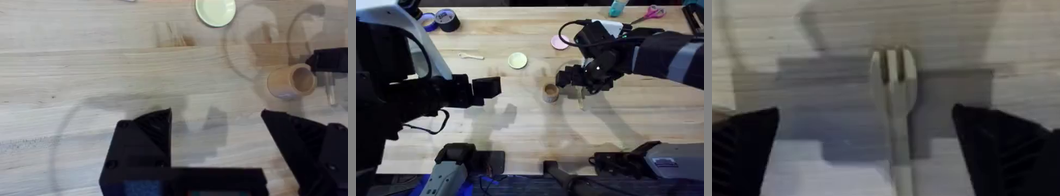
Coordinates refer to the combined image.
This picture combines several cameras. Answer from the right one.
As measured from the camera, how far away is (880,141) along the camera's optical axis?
227 millimetres

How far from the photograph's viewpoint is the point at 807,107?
217mm

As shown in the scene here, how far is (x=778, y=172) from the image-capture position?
0.24 m

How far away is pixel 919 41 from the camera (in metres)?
0.20

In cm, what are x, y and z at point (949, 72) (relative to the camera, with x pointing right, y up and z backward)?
(3.4, 1.4, -20.7)

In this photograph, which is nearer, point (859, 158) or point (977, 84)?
point (977, 84)

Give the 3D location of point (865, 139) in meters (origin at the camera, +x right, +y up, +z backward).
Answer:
(-0.012, -0.025, -0.226)

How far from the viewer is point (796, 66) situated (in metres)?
0.21

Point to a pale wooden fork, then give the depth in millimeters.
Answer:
[895, 136], 224 millimeters

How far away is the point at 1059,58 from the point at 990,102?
41 mm

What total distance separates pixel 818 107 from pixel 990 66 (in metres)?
0.10

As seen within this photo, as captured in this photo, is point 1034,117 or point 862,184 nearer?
point 1034,117

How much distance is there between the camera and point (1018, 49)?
201 millimetres

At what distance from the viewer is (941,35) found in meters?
0.20

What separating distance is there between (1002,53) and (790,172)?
14.4 centimetres

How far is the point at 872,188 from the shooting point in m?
0.24

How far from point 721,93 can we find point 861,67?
83 millimetres

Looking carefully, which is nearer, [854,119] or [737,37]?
[737,37]
